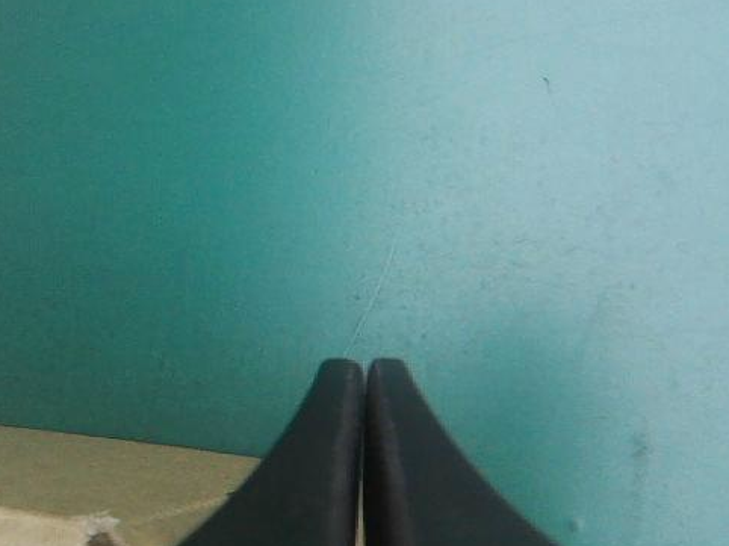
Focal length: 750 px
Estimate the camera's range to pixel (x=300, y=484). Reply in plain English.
In this image, the depth of pixel (x=300, y=484) is roughly 8.3 cm.

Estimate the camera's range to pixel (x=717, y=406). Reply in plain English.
In this image, the depth of pixel (x=717, y=406) is roughly 27.9 cm.

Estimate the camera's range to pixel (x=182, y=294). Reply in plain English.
In this image, the depth of pixel (x=182, y=294) is roughly 32.3 cm.

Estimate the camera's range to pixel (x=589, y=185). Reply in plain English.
In this image, the depth of pixel (x=589, y=185) is roughly 29.3 cm.

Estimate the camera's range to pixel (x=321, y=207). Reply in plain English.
In this image, the depth of pixel (x=321, y=207) is roughly 31.4 cm.

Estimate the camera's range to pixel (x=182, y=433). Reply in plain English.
In this image, the depth of pixel (x=182, y=433) is roughly 31.8 cm.

